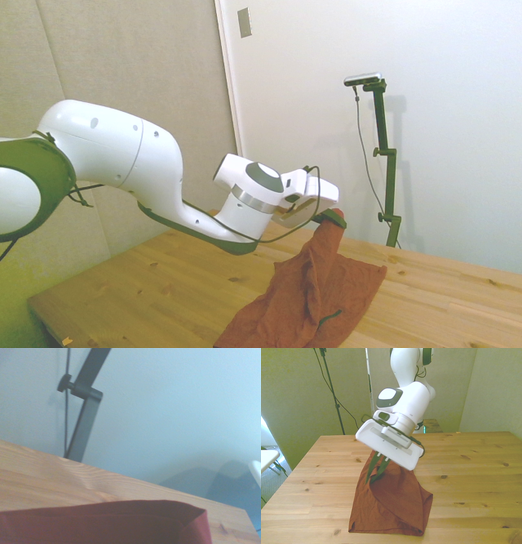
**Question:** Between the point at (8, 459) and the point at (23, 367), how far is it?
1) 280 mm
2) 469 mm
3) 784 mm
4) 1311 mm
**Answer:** 1

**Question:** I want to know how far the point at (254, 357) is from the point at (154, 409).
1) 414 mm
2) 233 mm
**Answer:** 2

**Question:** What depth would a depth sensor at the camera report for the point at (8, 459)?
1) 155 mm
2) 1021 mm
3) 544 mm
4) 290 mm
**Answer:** 4

